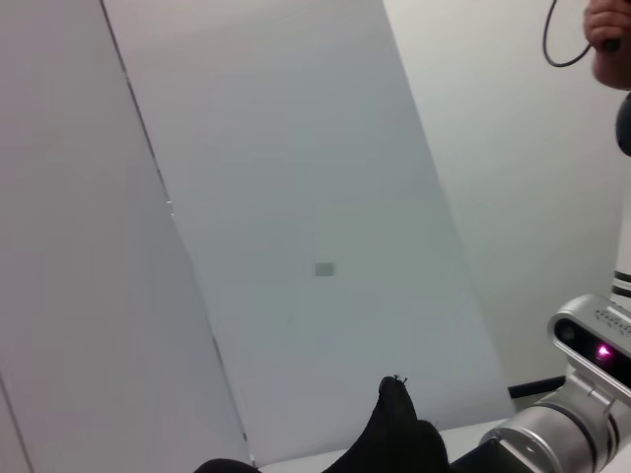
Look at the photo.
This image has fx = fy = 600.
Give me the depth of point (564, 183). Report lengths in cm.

197.5 cm

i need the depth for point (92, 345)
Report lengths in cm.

69.3 cm

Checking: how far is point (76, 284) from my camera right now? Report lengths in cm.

69.5 cm

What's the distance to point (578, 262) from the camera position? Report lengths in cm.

199.9 cm

